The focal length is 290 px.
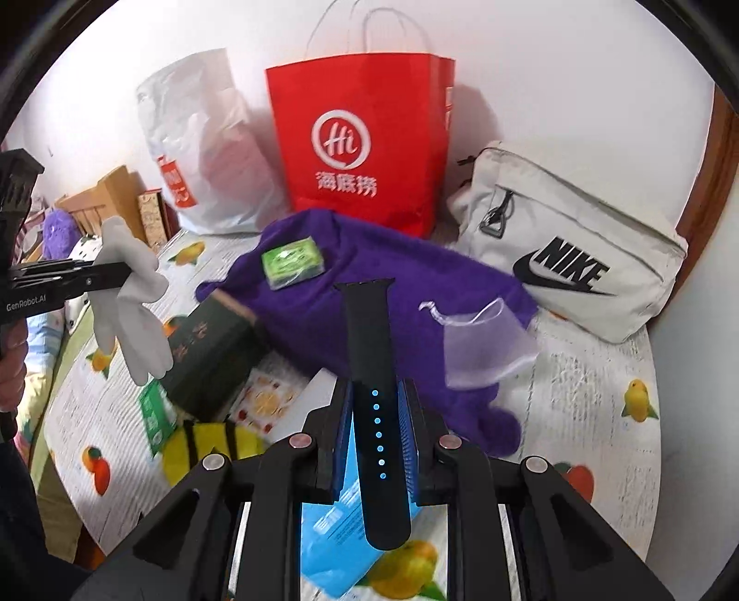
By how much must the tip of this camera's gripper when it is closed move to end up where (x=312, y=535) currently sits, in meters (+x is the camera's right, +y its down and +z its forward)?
(-0.043, 0.110, 0.015)

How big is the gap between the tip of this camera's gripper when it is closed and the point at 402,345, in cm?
17.5

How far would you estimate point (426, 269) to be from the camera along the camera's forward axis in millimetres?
367

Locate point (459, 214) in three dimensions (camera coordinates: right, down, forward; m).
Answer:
(0.118, -0.141, 0.370)

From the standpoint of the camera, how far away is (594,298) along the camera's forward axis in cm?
27.4

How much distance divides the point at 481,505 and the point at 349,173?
1.256ft

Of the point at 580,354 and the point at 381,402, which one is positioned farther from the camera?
the point at 580,354

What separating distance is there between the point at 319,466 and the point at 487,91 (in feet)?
1.532

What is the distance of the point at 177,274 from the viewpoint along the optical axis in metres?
0.396

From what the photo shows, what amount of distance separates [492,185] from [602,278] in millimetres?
181

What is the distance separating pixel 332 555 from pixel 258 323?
216 millimetres

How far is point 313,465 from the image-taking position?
0.234 feet

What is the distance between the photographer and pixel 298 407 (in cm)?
22.8

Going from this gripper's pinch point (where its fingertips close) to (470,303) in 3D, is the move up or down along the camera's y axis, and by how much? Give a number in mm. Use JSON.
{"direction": "up", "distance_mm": 50}

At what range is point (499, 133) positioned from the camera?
0.340 meters

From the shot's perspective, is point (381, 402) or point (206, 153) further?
point (206, 153)

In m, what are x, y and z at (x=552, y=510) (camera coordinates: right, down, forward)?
(0.042, 0.046, 0.045)

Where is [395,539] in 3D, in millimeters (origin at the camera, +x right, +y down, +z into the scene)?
(9, 97, 94)

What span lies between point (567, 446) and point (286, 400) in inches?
11.64

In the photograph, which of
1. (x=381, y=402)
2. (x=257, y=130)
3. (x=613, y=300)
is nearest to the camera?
(x=381, y=402)

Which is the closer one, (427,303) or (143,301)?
(143,301)

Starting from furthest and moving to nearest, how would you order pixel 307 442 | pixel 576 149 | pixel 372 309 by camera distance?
pixel 576 149
pixel 372 309
pixel 307 442

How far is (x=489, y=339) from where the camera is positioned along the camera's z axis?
0.899 feet

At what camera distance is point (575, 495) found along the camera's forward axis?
48 millimetres

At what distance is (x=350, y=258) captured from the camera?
0.388m

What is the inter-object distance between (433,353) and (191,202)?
427 millimetres

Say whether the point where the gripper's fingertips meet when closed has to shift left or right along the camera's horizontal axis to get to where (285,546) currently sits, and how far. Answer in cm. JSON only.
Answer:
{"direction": "left", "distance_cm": 1.9}
